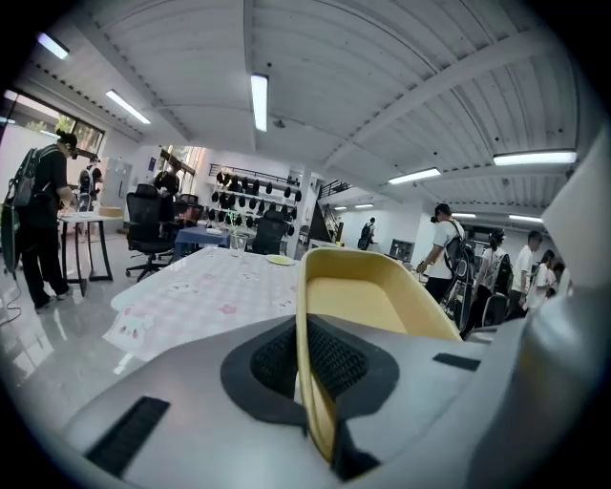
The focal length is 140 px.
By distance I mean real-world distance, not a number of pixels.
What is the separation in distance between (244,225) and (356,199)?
15.496ft

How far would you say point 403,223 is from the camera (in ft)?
15.184

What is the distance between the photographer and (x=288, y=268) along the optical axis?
2.105ft

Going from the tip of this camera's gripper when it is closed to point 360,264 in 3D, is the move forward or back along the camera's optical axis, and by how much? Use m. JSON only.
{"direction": "forward", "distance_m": 0.045}

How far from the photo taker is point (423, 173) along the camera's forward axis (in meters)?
2.192

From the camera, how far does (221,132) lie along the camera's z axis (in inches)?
107.60

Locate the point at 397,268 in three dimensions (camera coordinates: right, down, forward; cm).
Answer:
(10.0, 2.6, 13.9)

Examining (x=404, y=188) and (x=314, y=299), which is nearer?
(x=314, y=299)

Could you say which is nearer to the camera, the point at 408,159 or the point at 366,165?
the point at 408,159

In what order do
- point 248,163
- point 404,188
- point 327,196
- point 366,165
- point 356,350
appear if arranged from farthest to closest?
point 327,196
point 248,163
point 404,188
point 366,165
point 356,350

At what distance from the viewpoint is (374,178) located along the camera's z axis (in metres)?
4.019

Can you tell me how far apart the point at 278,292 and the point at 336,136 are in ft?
10.438

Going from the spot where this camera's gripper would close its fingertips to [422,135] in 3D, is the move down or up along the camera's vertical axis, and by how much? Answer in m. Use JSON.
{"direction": "up", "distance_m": 1.876}

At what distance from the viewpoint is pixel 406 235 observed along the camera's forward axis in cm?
445.0

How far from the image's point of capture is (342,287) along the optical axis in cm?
14.9

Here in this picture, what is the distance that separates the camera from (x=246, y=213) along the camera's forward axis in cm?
315.3

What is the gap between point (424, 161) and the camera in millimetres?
2309

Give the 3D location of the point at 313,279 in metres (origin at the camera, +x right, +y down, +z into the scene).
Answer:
(0.009, 0.037, 0.152)

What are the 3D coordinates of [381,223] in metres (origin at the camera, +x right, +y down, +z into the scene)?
(3.135, -0.866, 5.474)

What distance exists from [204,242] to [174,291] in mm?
1666

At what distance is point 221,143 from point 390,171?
15.104 ft

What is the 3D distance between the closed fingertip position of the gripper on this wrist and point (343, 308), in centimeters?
3.9

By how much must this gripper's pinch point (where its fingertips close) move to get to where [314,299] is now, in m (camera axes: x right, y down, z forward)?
(0.002, 0.000, 0.026)

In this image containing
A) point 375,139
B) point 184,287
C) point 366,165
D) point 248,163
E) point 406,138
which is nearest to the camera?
point 184,287

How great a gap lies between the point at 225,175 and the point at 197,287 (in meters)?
3.397

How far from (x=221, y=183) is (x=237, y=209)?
707 millimetres

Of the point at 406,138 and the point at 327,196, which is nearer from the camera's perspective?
the point at 406,138
